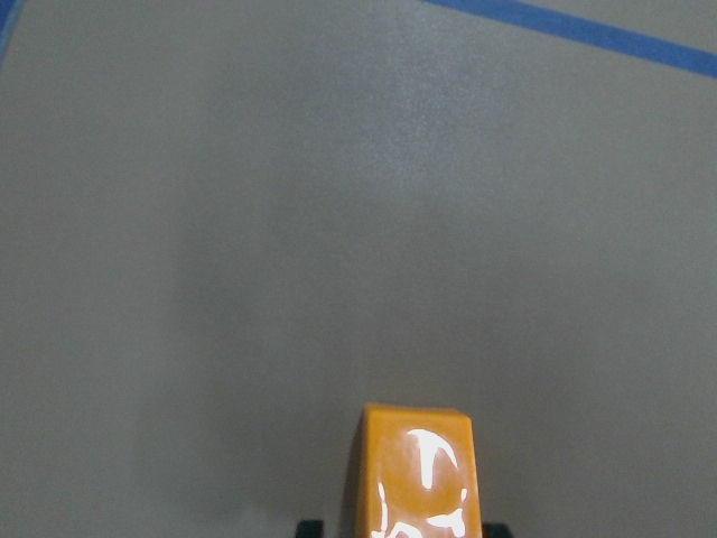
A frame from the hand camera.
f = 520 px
### What's the depth to the spot at pixel <437, 128> in mm? Answer in a sentence.
The spot at pixel <437, 128> appears at a camera distance of 191 mm.

### The spot at pixel <467, 107> — depth in mm? Answer in a sentence.
The spot at pixel <467, 107> appears at a camera distance of 193 mm.

### Is the spot at pixel <348, 241> more distant from the camera than 300 mm? Return a boolean.
False

### Let me know the depth of the spot at pixel <677, 287>. Give it in mm. Answer in a sentence.
The range from the camera to the spot at pixel <677, 287> is 189 mm.

### In this picture, how far from the camera is the spot at pixel <47, 363> in mm? Answer in a sentence.
Measured from the camera, the spot at pixel <47, 363> is 171 mm away.

### how far is it the spot at pixel <475, 374> to the spot at pixel <47, 363>
Give it in mm. Answer in a sentence.
A straight line from the spot at pixel <475, 374> to the spot at pixel <47, 363> would be 144 mm long.

### Between the spot at pixel <58, 438> and the spot at pixel <677, 287>, what's the distance in mm? Answer in a sentence.
The spot at pixel <58, 438> and the spot at pixel <677, 287> are 220 mm apart.

